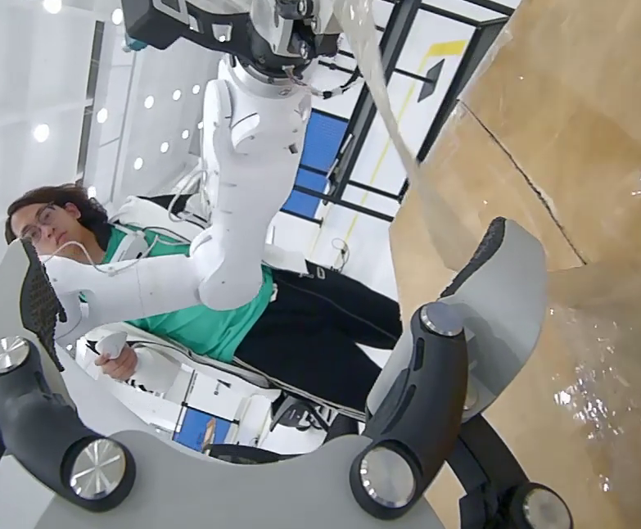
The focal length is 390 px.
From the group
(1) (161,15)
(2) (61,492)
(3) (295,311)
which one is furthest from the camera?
(3) (295,311)

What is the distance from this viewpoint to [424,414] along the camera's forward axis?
7.3 cm

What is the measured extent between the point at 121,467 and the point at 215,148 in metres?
0.389

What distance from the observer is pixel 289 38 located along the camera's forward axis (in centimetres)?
24.9

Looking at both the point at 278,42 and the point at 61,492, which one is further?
the point at 278,42

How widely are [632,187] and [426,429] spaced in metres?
0.129

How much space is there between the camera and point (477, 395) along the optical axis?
0.089 m

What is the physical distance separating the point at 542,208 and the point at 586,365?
7.1 centimetres

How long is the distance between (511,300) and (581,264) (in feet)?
0.308

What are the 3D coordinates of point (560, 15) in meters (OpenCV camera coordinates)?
(0.125, -0.127, 0.199)

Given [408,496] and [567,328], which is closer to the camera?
[408,496]

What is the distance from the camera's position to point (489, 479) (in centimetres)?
8.7

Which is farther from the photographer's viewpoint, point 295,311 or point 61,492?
point 295,311

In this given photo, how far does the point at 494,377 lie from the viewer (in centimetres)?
8.8

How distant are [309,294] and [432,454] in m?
1.307

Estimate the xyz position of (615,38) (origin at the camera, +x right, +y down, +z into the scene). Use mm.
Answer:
(123, -93, 162)

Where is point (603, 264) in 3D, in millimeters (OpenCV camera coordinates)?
(99, 0, 151)

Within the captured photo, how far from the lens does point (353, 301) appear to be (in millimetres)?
1421

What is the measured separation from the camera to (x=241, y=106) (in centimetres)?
36.0

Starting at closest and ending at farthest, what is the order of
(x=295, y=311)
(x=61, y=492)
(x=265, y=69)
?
1. (x=61, y=492)
2. (x=265, y=69)
3. (x=295, y=311)

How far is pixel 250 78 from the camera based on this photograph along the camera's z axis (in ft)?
1.050

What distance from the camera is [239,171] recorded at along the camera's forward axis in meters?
0.428

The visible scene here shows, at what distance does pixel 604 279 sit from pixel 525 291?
0.268 ft
